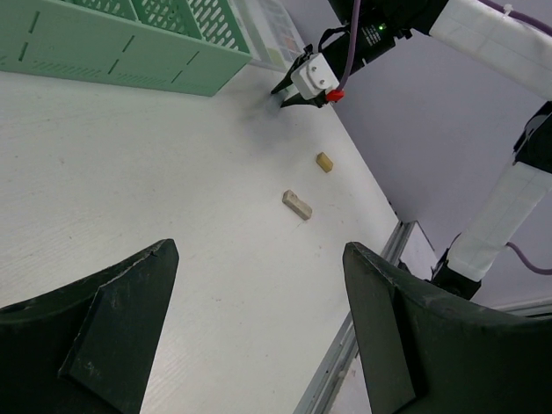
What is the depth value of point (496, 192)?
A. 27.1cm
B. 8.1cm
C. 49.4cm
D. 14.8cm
C.
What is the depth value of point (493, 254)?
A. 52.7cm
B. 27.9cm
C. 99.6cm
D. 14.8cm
A.
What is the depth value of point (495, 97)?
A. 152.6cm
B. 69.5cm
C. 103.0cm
B.
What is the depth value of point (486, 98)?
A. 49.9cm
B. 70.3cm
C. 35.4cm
B.
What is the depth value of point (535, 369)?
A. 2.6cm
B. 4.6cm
B.
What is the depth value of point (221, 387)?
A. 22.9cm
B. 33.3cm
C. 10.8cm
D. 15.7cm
B.
